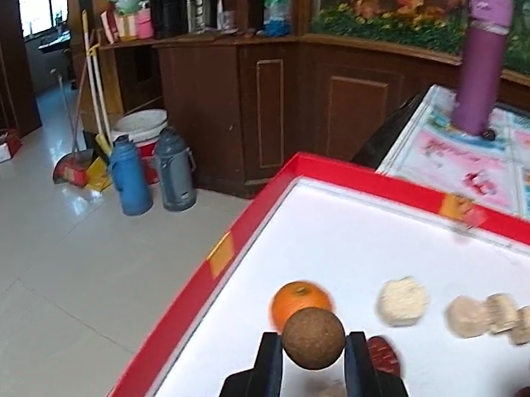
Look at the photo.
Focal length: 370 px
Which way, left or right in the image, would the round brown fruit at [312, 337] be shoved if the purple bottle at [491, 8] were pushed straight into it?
left
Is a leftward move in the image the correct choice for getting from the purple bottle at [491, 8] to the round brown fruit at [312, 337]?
yes
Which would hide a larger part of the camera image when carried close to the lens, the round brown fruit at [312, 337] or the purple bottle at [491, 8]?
the purple bottle
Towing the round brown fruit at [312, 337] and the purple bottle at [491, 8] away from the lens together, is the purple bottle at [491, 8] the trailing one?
no
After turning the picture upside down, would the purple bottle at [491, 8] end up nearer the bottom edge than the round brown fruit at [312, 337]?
yes
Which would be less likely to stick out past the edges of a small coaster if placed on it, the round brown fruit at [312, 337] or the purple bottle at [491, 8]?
the round brown fruit
